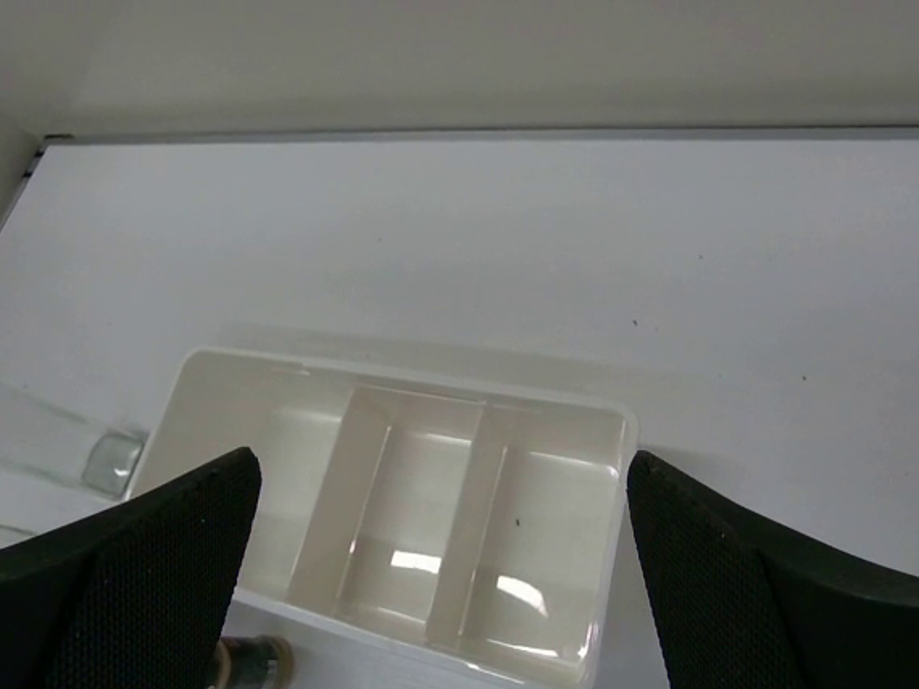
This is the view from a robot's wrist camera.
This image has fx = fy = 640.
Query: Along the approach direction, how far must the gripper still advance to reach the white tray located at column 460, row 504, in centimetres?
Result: 9.5 centimetres.
